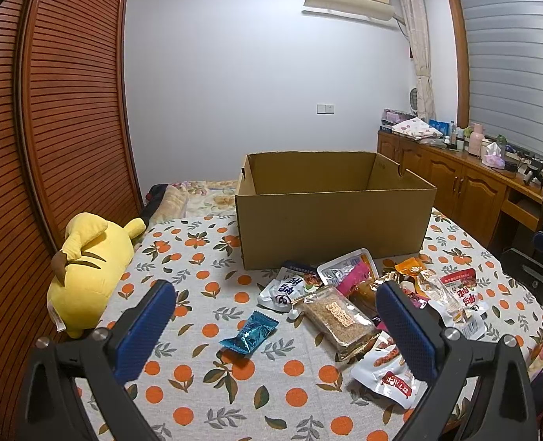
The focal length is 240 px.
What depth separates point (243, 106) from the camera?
193.3 cm

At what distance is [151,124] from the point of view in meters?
1.88

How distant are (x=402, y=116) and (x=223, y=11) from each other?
1881 mm

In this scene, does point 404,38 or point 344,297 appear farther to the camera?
point 404,38

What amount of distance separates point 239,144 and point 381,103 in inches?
58.24

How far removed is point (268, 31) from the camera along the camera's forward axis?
1.63 metres

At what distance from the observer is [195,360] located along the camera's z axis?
21.9 centimetres

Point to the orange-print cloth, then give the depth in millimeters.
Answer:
(208, 396), 182 millimeters

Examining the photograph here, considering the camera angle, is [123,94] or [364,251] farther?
[123,94]

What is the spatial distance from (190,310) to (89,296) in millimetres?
296

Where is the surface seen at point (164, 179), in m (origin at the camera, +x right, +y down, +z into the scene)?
(-1.034, -0.388, 2.140)

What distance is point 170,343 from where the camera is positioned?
0.24 m

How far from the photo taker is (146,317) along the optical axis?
8.0 cm

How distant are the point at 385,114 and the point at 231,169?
5.242 ft

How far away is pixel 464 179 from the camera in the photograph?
1.17 m

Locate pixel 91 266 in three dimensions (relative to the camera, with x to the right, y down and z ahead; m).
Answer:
(-0.416, 0.109, 0.437)

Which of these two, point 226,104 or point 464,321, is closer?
point 464,321

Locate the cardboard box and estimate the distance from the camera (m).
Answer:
(334, 223), 0.321 m

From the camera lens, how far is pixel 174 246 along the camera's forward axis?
0.42 meters
